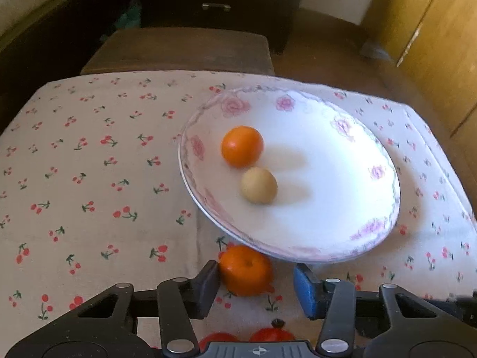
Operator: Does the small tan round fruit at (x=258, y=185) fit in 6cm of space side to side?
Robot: yes
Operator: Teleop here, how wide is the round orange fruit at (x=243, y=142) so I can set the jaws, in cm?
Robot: Approximately 3.4cm.
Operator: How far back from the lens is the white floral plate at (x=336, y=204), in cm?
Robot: The camera is 21.2cm from the white floral plate at (x=336, y=204).
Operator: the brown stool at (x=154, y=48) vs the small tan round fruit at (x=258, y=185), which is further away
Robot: I think the brown stool.
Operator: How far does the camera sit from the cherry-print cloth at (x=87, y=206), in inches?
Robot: Close to 6.7in.
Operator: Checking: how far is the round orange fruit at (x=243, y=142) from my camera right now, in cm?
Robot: About 19.9cm from the camera.
